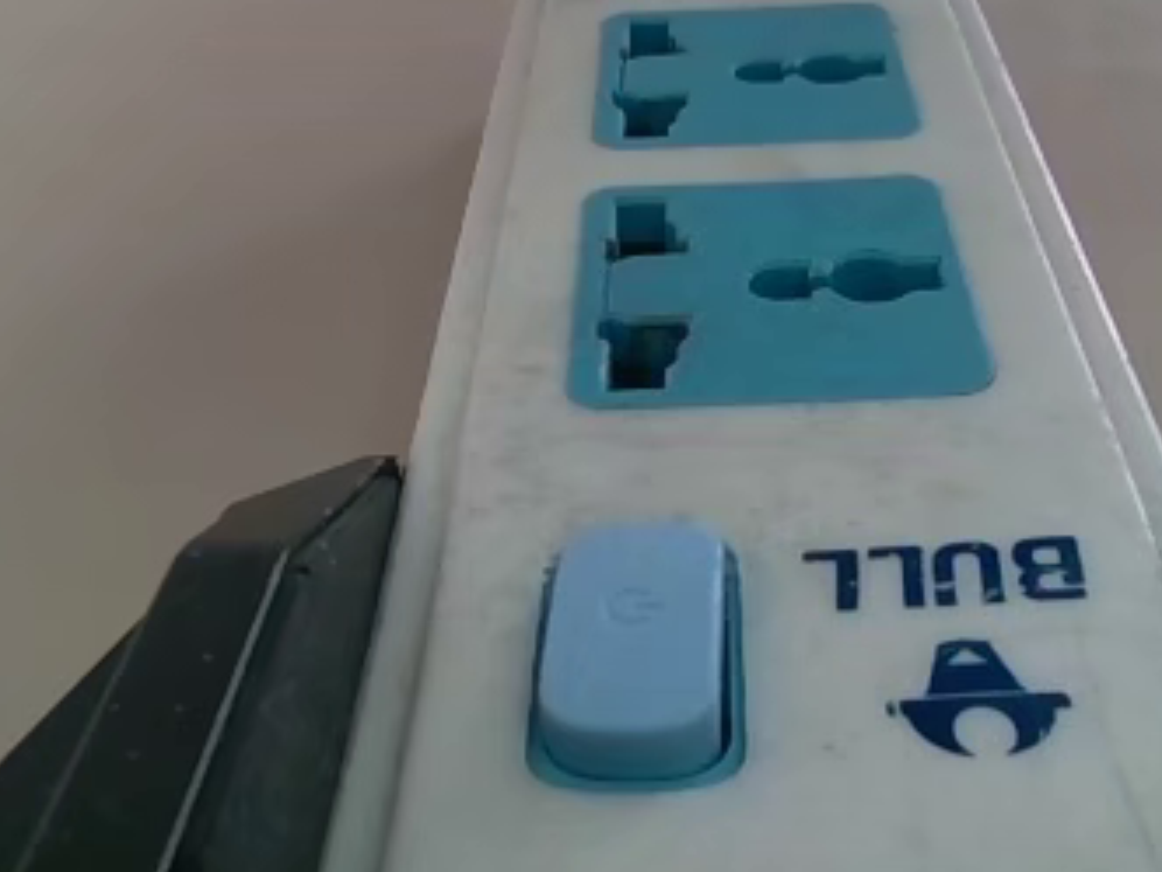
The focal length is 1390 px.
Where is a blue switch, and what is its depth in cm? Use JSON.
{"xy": [638, 621], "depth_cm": 8.1}
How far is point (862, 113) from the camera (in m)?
0.14
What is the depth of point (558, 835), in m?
0.07
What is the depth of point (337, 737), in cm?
7.8
